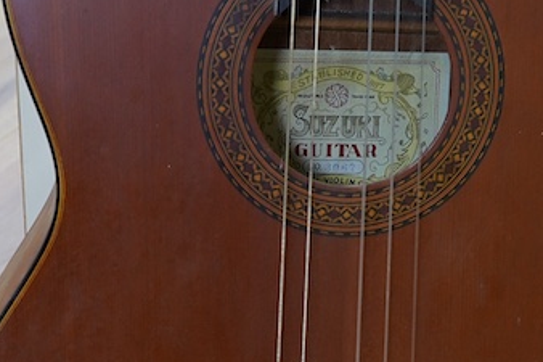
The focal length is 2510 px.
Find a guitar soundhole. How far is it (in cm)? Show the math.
Location: (349, 100)
Edges: (201, 106), (500, 94)
Apparent size = sqrt((500 - 201)**2 + (106 - 94)**2) = 299 px
Real size ~ 13.1 cm
Depth = focal length * real size / apparent size = 2510 * 13.1 / 299 = 110.0 cm
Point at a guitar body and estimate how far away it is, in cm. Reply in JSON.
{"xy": [203, 314], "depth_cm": 111.5}
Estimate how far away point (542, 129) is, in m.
1.103
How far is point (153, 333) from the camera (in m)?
1.115
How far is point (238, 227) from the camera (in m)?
1.105
